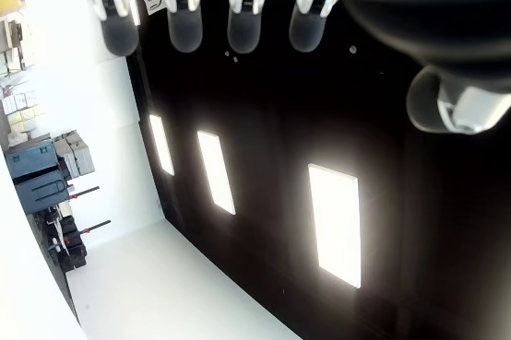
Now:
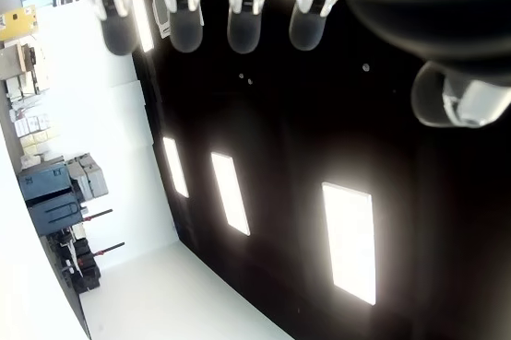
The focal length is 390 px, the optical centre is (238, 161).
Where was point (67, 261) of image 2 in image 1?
[54, 239]
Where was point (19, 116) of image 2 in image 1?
[7, 93]
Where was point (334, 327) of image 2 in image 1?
[318, 309]
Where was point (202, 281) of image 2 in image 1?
[187, 260]
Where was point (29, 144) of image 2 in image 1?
[16, 121]
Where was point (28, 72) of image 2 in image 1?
[14, 48]
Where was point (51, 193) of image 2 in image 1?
[37, 171]
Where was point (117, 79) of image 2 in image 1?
[103, 55]
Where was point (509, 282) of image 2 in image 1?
[495, 271]
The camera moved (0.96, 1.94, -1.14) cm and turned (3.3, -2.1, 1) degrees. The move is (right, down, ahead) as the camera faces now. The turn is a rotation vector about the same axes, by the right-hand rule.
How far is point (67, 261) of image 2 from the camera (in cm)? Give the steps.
Same point in image 1: (54, 239)
Lens distortion: too large to triangulate
Depth ≈ 615.5 cm
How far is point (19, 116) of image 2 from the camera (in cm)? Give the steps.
Same point in image 1: (7, 93)
Lens distortion: too large to triangulate
Depth ≈ 643.6 cm
